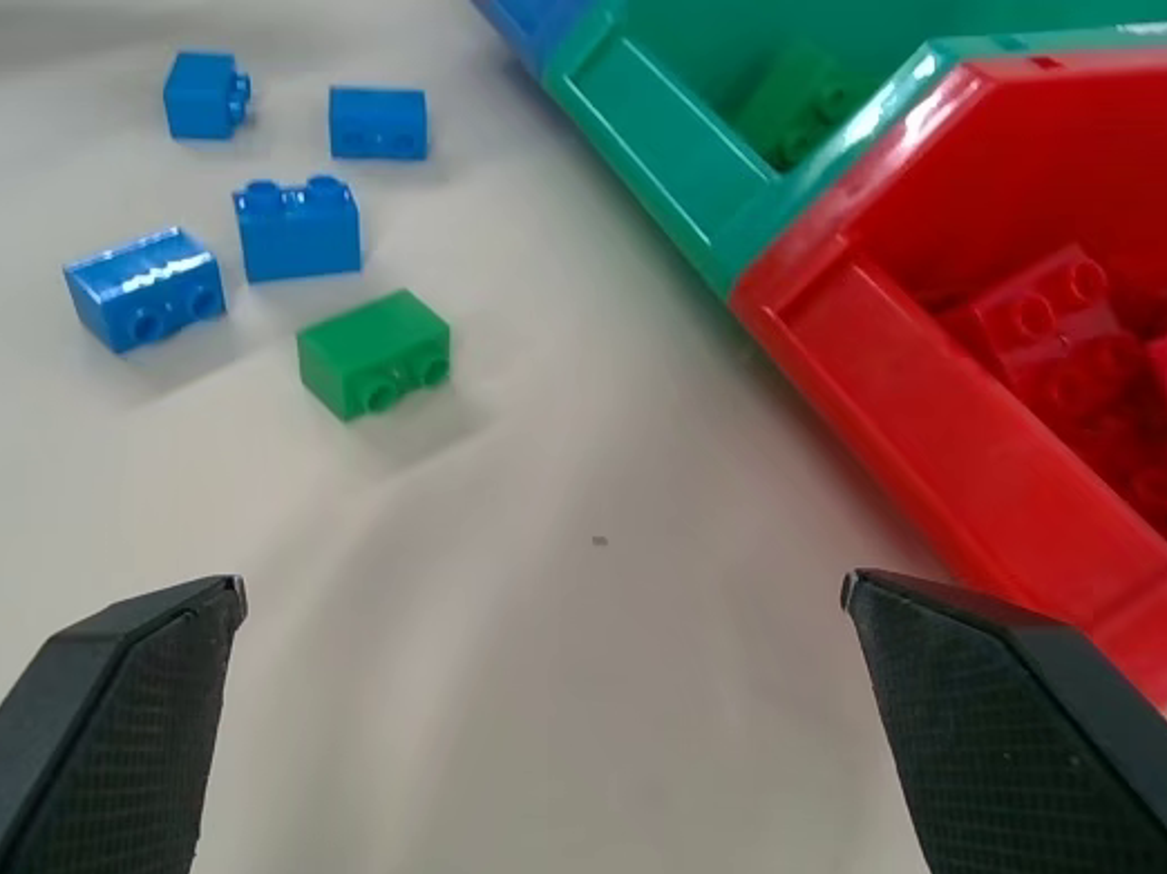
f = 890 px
1. Grasp planning: width of the small blue block at (135, 291) in mm? Tell me briefly.
Maybe 24 millimetres.
2. Sanity check: how long is the small blue block at (135, 291) really in mm? Tell me briefly.
I'd put the small blue block at (135, 291) at 35 millimetres.
3. Tell me how far into the scene the small blue block at (135, 291) sits, measured from the camera. (Unit: mm) Tell me briefly.
That's 208 millimetres.
